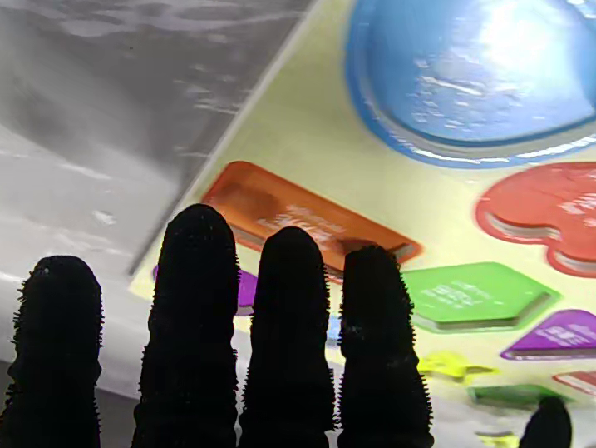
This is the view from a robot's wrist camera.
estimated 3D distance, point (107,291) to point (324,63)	6.5 in
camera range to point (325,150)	4.3 in
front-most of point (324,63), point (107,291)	point (324,63)
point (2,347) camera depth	13.6 in
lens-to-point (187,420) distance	3.1 in
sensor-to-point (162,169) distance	4.9 in
